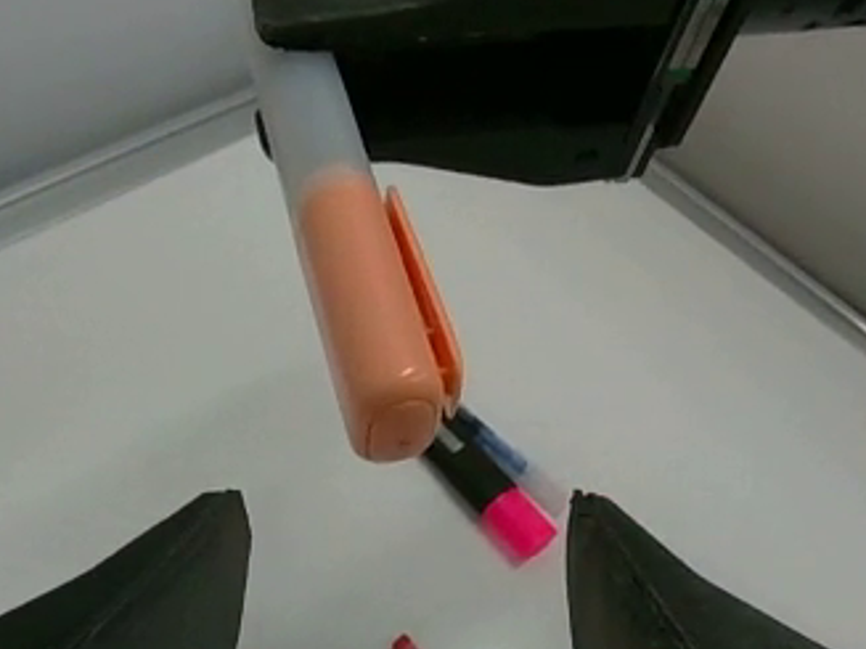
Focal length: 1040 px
fingers to the highlighter at (x=395, y=366) forward along the gripper's pointing direction ... 0.6in.
